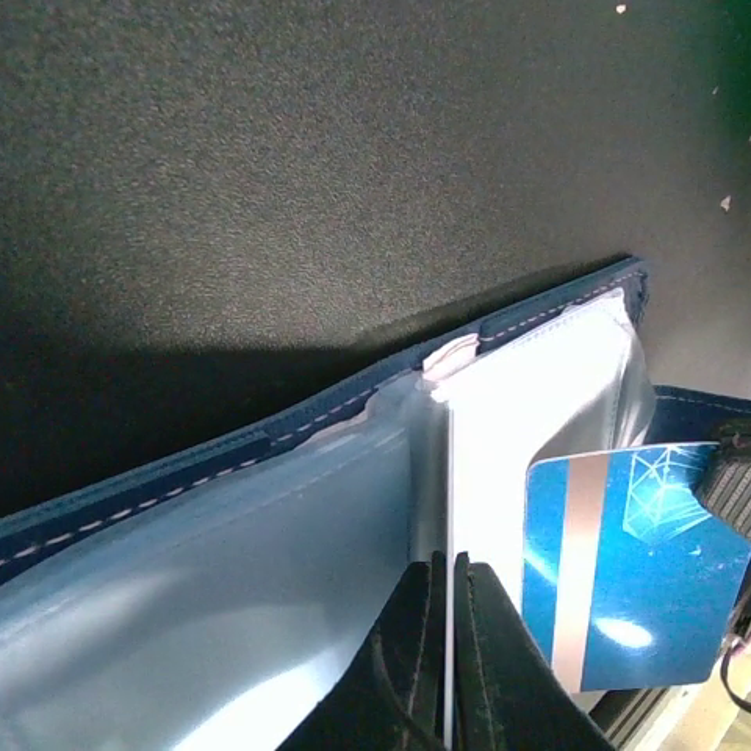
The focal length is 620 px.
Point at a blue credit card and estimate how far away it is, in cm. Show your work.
Position in the image: (634, 574)
Endpoints: (525, 574), (748, 560)
Apparent span = √((748 - 525)² + (574 - 560)²) = 223 px
Real span ≈ 5.3 cm
Distance = focal length · real span / apparent span = 620 · 5.3 / 223 = 14.7 cm
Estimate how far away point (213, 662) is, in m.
0.078
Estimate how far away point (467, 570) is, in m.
0.085
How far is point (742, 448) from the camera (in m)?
0.125
